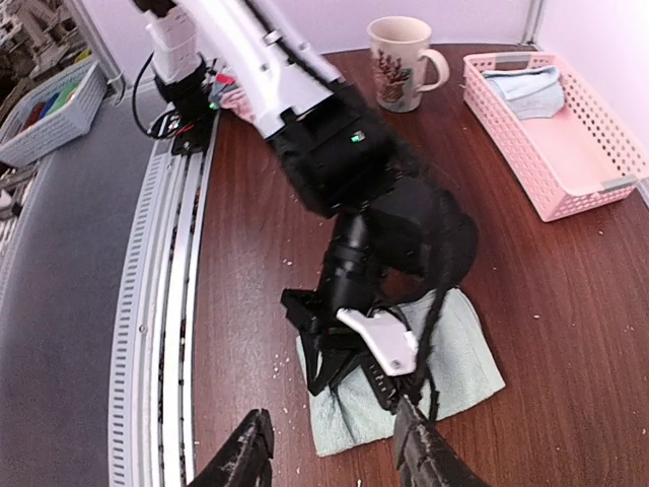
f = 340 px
Tell me how much more distant the spot at pixel (83, 66) is than the spot at pixel (481, 68). In cm, please. Say it as you would aloud.
Answer:
Sixteen centimetres.
The spot at pixel (313, 326) is how far from the camera? In cm, please. Say it as you would aloud.
Answer:
Twenty-seven centimetres.
What depth does the camera see the spot at pixel (231, 405) at? In cm, please. Say it as you would aloud.
Answer:
Thirty-four centimetres.
Given the spot at pixel (199, 242) and the spot at pixel (58, 195), return the one closer to the camera.
Answer:
The spot at pixel (199, 242).
